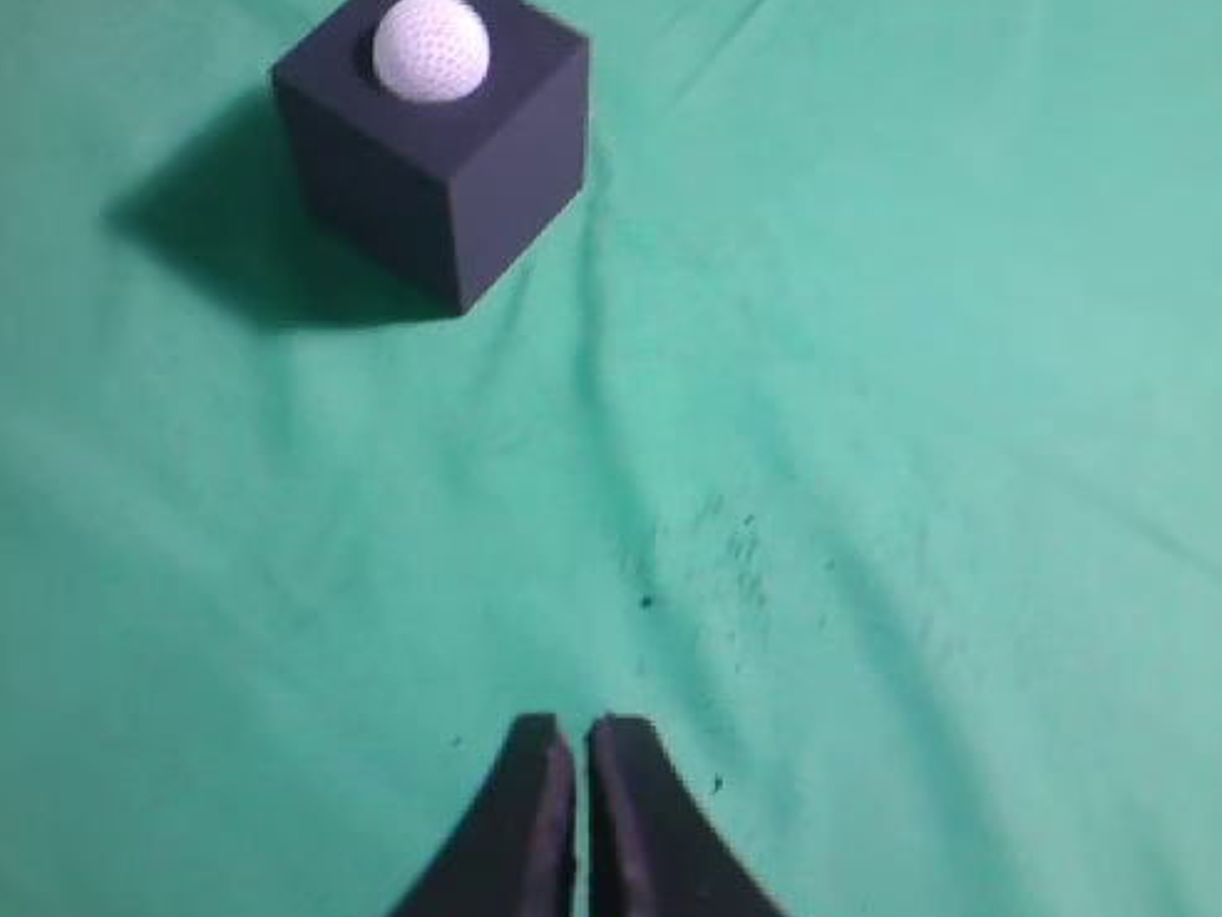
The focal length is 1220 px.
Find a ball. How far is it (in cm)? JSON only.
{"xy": [430, 48], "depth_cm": 41.0}
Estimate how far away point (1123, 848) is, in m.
0.385
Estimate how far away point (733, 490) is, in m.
0.442
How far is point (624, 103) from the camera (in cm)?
52.8
